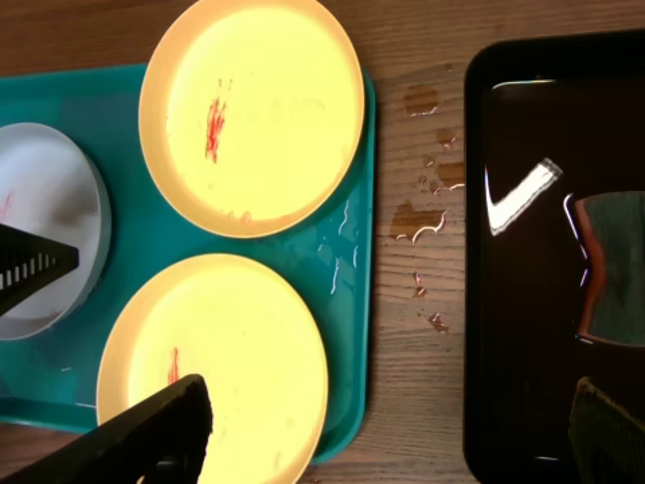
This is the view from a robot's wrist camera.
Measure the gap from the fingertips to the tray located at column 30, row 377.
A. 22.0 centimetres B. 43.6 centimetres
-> B.
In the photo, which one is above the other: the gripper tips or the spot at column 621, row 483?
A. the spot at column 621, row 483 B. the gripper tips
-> B.
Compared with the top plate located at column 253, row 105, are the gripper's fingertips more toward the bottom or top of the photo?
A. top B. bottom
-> B.
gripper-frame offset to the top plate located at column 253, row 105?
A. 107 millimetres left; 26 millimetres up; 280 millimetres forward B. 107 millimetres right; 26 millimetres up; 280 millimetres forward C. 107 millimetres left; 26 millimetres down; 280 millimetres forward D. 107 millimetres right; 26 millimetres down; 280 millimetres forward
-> A.
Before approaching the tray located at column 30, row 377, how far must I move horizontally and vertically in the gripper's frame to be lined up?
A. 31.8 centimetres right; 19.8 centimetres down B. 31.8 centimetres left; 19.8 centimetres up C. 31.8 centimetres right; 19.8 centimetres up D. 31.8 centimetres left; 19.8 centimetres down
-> D.
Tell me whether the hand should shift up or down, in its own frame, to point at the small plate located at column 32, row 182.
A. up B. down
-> B.
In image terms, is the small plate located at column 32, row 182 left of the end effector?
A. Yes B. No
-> A.
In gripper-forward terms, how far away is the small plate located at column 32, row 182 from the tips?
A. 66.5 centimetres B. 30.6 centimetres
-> B.
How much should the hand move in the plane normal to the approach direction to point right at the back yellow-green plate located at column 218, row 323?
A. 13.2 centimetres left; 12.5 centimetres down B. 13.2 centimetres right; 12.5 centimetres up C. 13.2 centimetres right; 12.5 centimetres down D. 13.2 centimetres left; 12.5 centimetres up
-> A.
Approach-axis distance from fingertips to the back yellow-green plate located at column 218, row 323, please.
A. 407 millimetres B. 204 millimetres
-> B.
